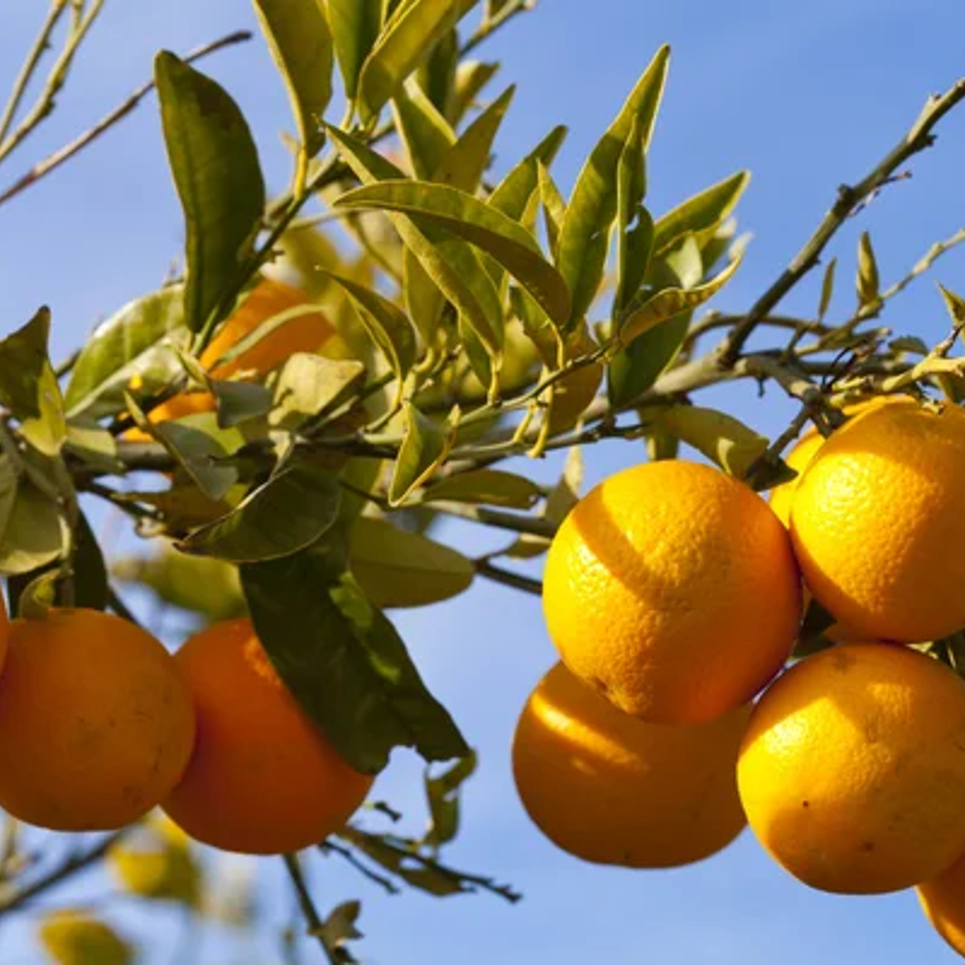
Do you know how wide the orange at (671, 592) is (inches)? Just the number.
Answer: 2.9
